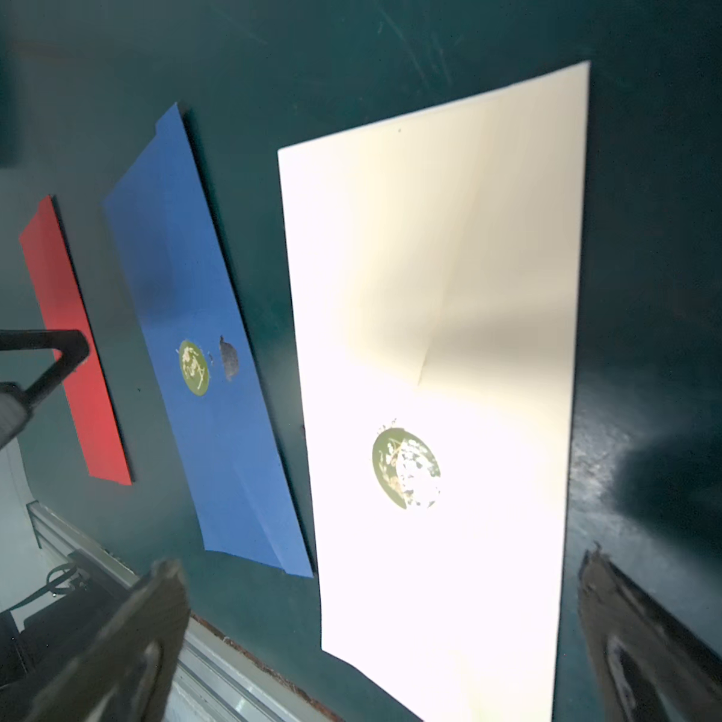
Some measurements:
The answer for where the cream envelope is vertically in the image relative to the like seal is up.
Decreasing the gripper's distance from the cream envelope requires a lateral move to the right.
To line up with the like seal, the gripper should sidestep right.
